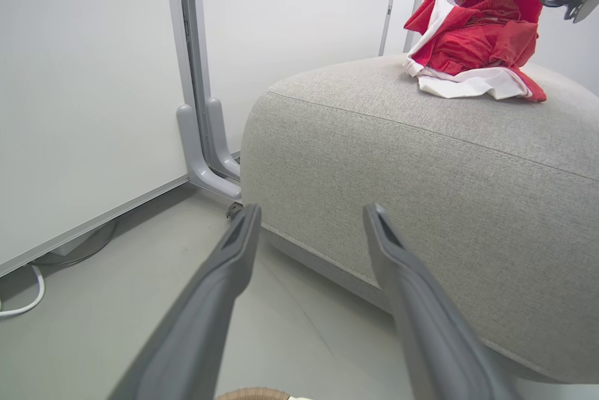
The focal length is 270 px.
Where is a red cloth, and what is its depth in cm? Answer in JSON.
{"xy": [483, 38], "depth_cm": 32.6}
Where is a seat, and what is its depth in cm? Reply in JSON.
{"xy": [523, 186], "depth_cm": 24.1}
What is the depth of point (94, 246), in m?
0.525
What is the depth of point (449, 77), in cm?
34.7
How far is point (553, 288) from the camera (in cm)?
24.6
